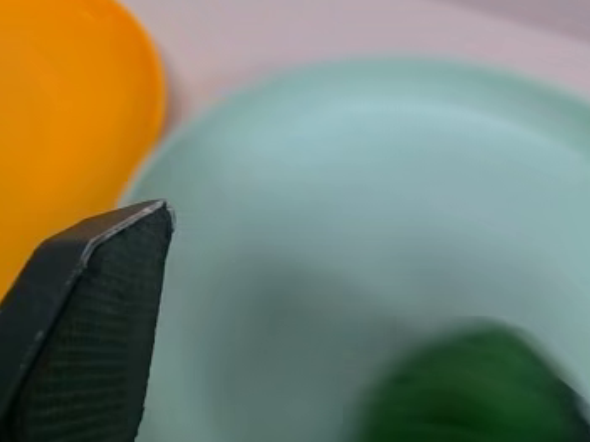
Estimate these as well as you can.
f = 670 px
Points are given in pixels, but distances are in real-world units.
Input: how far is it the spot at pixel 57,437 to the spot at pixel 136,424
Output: I get 2.1 cm.
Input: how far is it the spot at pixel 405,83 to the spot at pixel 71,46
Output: I get 12.9 cm.
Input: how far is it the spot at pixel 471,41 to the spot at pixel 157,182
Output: I get 17.7 cm.
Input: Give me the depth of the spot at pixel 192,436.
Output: Roughly 15.5 cm.
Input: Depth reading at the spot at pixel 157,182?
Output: 20.2 cm or so.
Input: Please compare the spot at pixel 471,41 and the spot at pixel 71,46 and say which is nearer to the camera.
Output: The spot at pixel 71,46 is closer to the camera.
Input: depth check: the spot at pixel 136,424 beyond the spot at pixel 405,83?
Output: nope
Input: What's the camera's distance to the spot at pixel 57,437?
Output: 6.7 cm.
